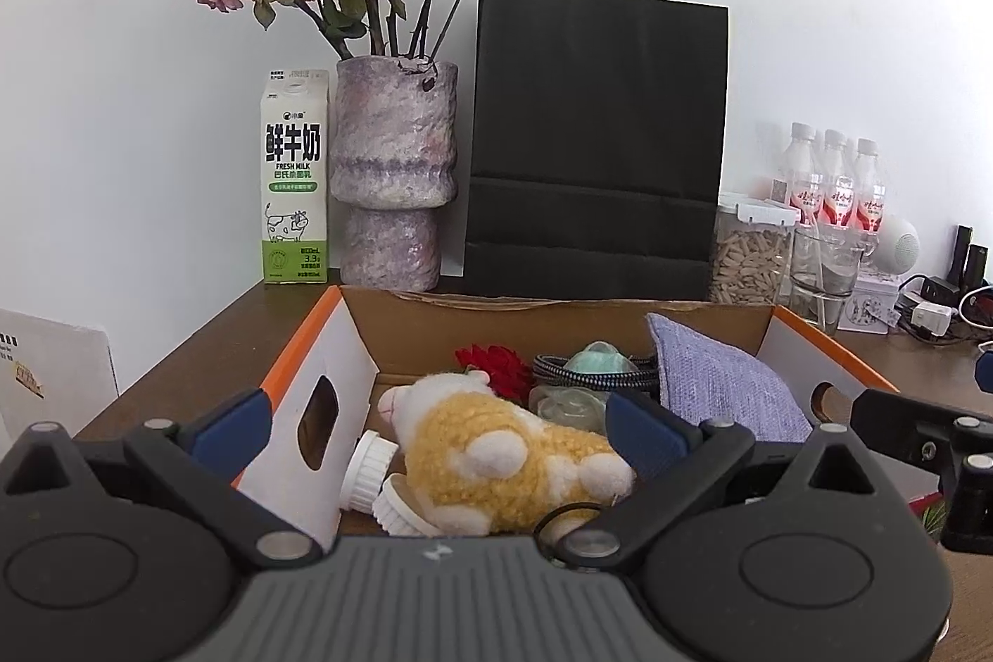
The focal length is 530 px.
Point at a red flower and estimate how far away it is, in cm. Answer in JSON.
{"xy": [493, 362], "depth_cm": 31.5}
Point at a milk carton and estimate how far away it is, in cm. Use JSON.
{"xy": [294, 177], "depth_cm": 54.6}
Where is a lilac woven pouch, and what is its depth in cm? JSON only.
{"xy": [718, 389], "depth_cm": 23.3}
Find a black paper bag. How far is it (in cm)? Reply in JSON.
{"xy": [596, 142], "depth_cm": 49.4}
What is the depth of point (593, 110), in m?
0.489
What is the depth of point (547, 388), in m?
0.286
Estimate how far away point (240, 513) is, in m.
0.065
